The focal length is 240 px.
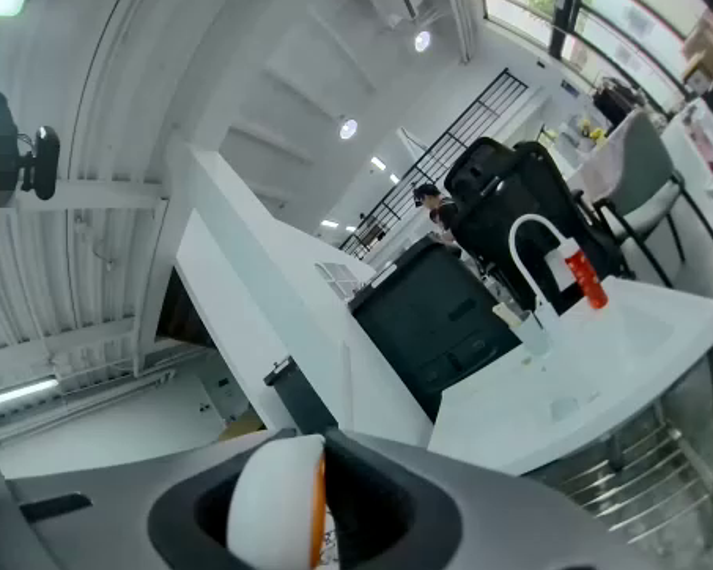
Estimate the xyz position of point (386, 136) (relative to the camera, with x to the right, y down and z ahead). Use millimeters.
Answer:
(822, -3625, 5515)

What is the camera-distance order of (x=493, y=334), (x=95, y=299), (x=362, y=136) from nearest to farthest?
1. (x=493, y=334)
2. (x=95, y=299)
3. (x=362, y=136)

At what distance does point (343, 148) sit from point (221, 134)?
500.0cm

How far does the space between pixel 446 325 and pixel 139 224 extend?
2222 mm

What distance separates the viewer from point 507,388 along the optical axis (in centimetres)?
62.4

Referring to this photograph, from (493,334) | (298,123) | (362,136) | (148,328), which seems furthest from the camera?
(362,136)

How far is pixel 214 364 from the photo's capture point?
3485 millimetres

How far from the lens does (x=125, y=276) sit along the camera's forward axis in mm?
1586

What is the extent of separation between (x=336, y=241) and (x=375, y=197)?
1.597 metres

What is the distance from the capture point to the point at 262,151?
14.262ft

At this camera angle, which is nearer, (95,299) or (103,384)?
(95,299)

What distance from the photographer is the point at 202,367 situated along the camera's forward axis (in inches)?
137.36

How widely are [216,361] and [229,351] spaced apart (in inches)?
104.86

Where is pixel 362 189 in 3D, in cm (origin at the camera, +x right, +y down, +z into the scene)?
(21.7, -257.8, 638.4)

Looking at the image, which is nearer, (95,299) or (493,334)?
(493,334)

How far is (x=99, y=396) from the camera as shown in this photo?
6.238 ft

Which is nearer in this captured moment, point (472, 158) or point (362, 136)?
point (472, 158)

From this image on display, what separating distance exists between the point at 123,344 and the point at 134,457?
1.675m

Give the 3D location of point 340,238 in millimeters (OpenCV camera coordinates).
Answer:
(-425, -1320, 6737)

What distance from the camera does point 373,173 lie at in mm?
6161

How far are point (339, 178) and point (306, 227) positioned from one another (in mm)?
1578

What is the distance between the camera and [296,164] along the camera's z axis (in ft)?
17.006

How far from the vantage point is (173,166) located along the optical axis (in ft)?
3.843
